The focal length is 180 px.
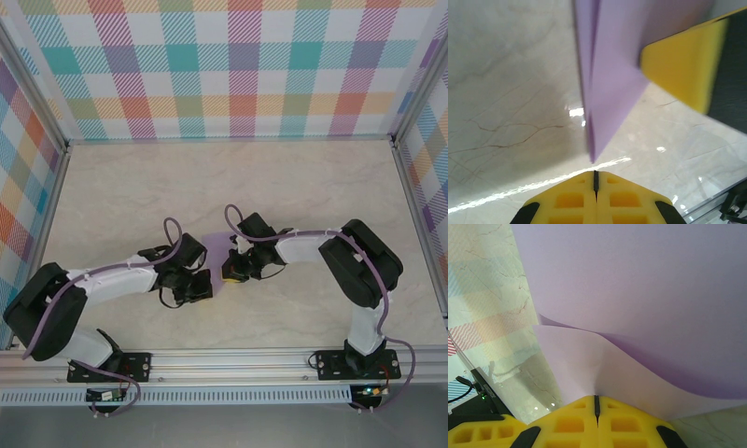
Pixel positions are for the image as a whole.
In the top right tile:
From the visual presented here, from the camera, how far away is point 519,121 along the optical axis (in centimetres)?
8.2

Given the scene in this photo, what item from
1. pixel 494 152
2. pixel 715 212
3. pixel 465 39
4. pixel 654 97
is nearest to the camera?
pixel 465 39

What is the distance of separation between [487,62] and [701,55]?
0.257 feet

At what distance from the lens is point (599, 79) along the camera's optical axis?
92mm

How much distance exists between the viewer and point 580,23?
7.7cm

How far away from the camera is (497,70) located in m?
0.069

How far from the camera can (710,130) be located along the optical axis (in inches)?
6.78

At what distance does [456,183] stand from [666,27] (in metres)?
0.128

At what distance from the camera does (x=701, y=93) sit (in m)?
0.070

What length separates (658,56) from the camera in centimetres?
8.4

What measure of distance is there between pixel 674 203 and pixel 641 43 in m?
0.187

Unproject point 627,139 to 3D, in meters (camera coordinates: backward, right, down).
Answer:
(-0.122, 0.022, 0.018)

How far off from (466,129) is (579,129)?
0.051m

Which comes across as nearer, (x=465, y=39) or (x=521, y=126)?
(x=465, y=39)

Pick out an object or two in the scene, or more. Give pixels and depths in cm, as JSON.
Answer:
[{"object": "slim folded lavender paper dart", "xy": [609, 70], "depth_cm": 9.3}, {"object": "marble desk", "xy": [503, 94], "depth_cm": 7.4}]

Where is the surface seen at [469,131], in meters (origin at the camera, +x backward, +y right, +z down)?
(-0.074, -0.051, 0.008)

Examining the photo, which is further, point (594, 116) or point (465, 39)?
point (594, 116)

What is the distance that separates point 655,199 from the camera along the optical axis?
0.064 m
